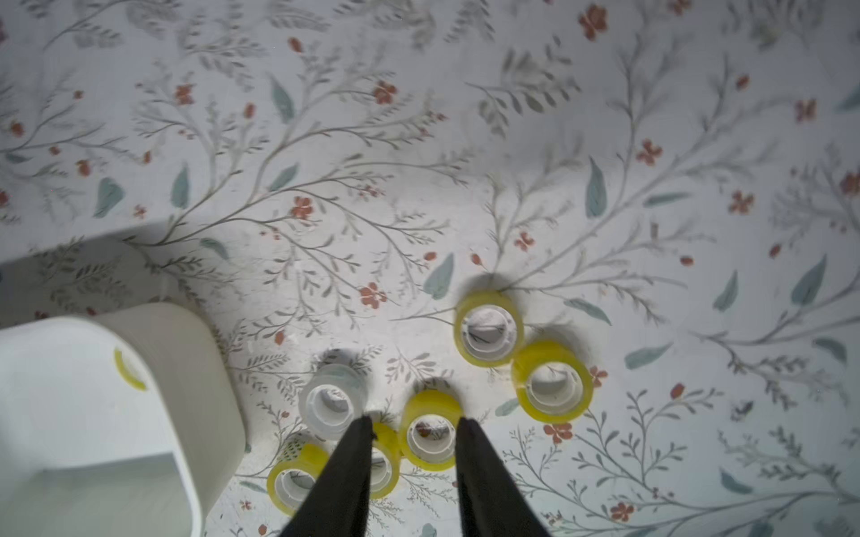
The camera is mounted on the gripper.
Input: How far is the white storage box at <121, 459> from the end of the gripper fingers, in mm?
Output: 329 mm
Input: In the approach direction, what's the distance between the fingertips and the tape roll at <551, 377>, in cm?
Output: 9.7 cm
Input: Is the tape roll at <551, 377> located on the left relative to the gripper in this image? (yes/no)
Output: No
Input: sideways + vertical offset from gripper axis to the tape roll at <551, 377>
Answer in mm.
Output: Right 95 mm / down 78 mm
